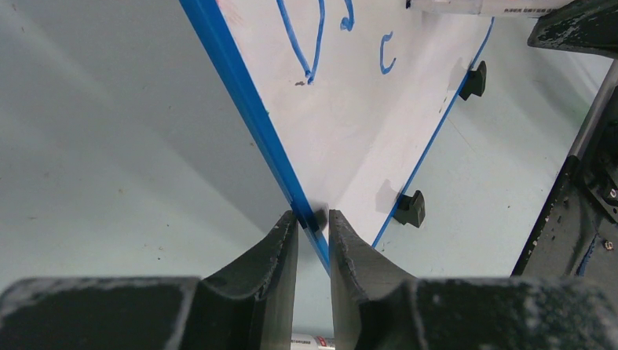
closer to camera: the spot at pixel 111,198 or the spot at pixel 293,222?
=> the spot at pixel 293,222
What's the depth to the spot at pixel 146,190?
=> 20.5 cm
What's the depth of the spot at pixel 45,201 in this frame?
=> 18.6 cm
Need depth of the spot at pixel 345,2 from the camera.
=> 11.3 cm
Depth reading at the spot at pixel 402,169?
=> 23.2 cm
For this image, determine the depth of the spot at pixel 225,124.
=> 23.3 cm
